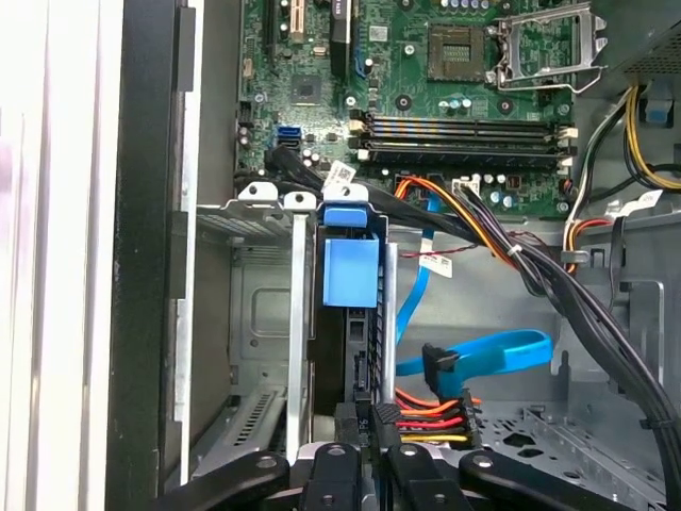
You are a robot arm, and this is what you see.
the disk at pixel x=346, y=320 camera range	6.7 inches
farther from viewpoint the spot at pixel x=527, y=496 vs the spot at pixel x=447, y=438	The spot at pixel x=447, y=438
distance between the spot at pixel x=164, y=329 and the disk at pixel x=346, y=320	2.7 inches
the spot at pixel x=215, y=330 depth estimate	10.6 inches
